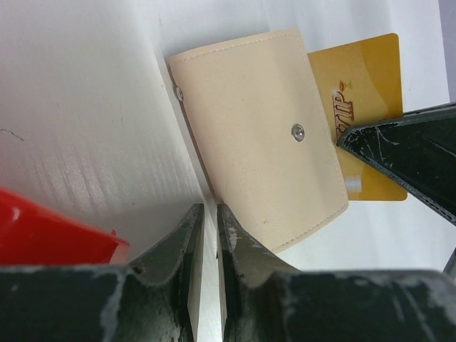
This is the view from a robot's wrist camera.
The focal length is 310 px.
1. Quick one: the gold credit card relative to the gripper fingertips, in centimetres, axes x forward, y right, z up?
(0.2, 7.3, 7.0)
